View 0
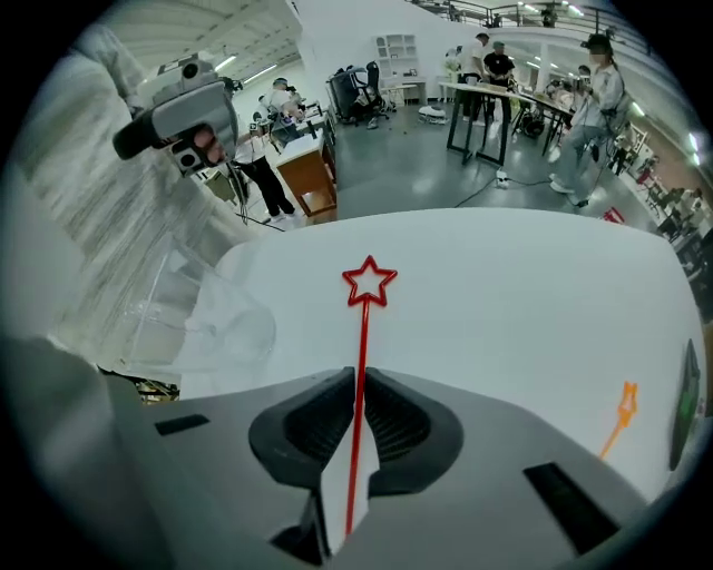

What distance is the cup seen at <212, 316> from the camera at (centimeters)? 16.5 cm
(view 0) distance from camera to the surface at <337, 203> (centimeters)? 154.5 cm
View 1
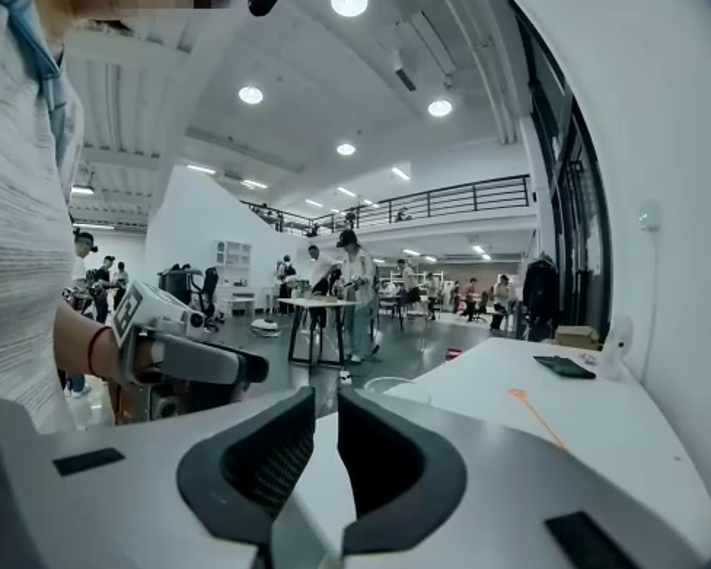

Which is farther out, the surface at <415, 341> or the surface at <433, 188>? the surface at <433, 188>
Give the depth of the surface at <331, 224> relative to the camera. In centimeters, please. 667.1 cm
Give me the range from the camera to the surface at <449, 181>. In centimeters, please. 519.8 cm
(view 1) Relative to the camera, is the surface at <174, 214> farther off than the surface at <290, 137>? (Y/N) N
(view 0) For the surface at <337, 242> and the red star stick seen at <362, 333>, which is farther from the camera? the surface at <337, 242>
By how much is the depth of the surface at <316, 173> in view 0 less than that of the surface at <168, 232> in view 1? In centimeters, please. 211.4 cm
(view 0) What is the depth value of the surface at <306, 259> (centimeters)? 16.8 cm
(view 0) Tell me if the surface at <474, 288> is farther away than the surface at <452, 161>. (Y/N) N
